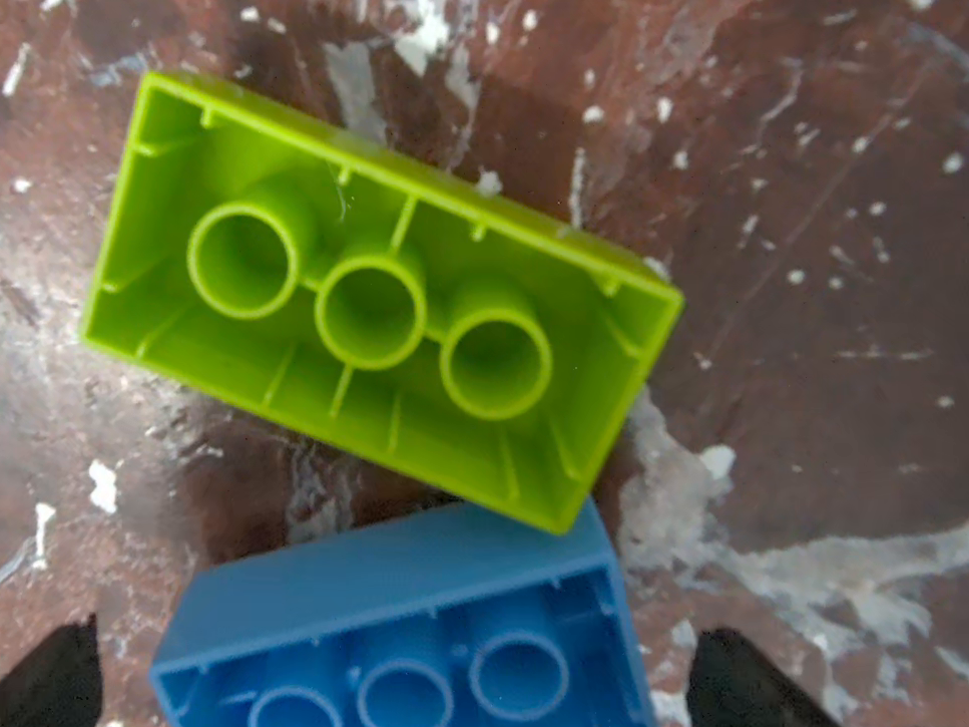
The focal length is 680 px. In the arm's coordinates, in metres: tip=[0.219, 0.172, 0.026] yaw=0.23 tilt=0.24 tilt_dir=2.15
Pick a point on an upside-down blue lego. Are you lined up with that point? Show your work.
Upside-down blue lego: at (406, 681)
Going straight down, the gripper lands at: (377, 659)
Error right in the picture ~ 0.005 m
Error up in the picture ~ -0.006 m
Picture right, in the arm's axes = (cos(yaw), sin(yaw)) = (cos(0.23), sin(0.23)) = (0.974, 0.228)
Picture up, in the arm's axes = (-sin(yaw), cos(yaw)) = (-0.228, 0.974)
Move = error right * picture right + error up * picture up = 0.005 * (0.974, 0.228) + (-0.006) * (-0.228, 0.974) = (0.006, -0.005) m
New position = tip + move = (0.219, 0.172) + (0.006, -0.005) = (0.225, 0.167) m
Distance to move = sqrt(0.006**2 + (-0.005)**2) = 0.008 m
Lined up (within 0.02 m)? 0.008 < 0.02, so yes
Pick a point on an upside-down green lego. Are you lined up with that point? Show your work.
Upside-down green lego: at (381, 300)
Going straight down, the gripper lands at: (377, 659)
Error right in the picture ~ 0.001 m
Error up in the picture ~ 0.047 m
Picture right, in the arm's axes = (cos(yaw), sin(yaw)) = (cos(0.23), sin(0.23)) = (0.974, 0.228)
Picture up, in the arm's axes = (-sin(yaw), cos(yaw)) = (-0.228, 0.974)
Move = error right * picture right + error up * picture up = 0.001 * (0.974, 0.228) + 0.047 * (-0.228, 0.974) = (-0.010, 0.046) m
New position = tip + move = (0.219, 0.172) + (-0.010, 0.046) = (0.209, 0.218) m
Distance to move = sqrt((-0.010)**2 + 0.046**2) = 0.047 m
Lined up (within 0.02 m)? 0.047 >= 0.02, so no
